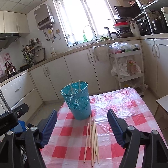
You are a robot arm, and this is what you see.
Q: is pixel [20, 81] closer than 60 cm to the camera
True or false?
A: false
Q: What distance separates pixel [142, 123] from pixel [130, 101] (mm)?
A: ~162 mm
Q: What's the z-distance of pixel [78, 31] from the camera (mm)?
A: ~1554 mm
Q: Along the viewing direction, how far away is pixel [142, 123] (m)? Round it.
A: ~0.27 m
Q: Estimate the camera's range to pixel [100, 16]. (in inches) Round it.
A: ~54 in
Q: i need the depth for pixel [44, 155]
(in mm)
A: ~234 mm
